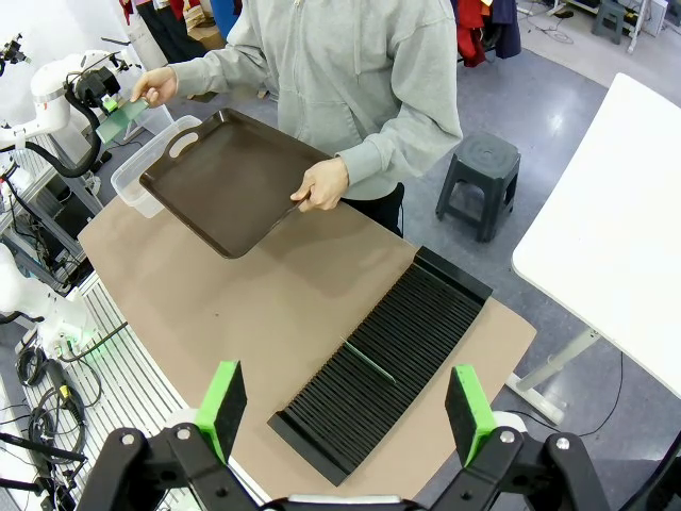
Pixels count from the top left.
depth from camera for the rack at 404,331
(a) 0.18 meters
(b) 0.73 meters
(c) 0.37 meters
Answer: (b) 0.73 meters
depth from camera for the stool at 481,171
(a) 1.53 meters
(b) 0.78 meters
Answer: (a) 1.53 meters
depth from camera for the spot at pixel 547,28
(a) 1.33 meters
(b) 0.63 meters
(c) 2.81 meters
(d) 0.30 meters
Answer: (c) 2.81 meters
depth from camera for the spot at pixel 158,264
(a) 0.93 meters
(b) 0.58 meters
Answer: (a) 0.93 meters
